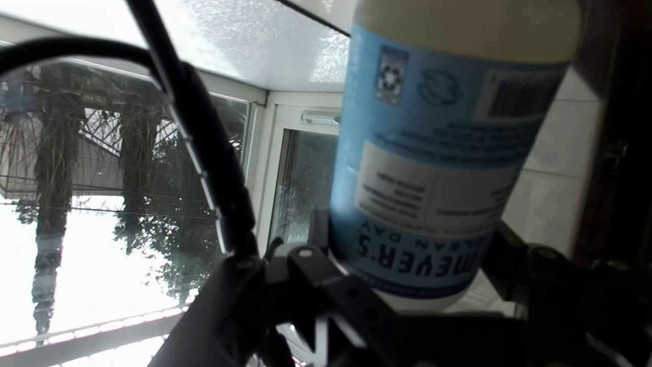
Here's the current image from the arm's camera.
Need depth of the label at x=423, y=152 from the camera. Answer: Somewhere near 10 centimeters.
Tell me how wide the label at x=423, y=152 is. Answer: 5 centimeters wide.
